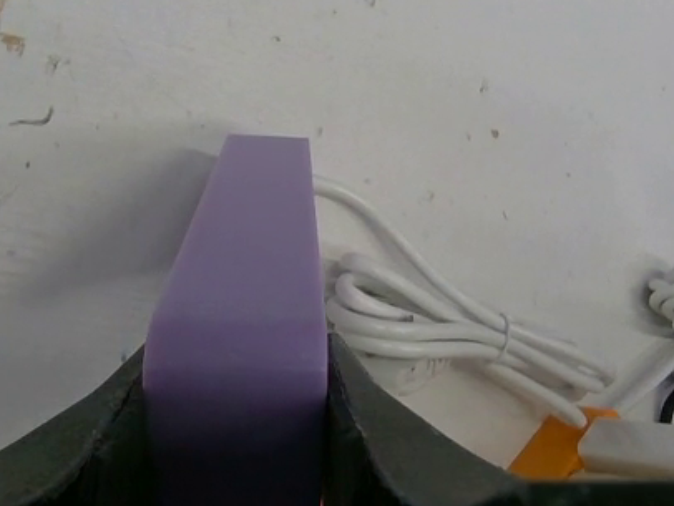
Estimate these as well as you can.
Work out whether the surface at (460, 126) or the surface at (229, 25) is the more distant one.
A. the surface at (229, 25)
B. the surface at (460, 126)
B
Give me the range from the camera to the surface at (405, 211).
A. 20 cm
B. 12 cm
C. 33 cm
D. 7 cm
C
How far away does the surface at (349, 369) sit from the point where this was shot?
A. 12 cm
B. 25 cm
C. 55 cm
A
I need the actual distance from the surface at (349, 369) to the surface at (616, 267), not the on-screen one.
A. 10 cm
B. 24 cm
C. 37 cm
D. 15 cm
C
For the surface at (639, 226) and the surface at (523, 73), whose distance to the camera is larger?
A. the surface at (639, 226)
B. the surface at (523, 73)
A
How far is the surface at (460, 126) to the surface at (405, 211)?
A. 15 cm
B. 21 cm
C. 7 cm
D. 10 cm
C
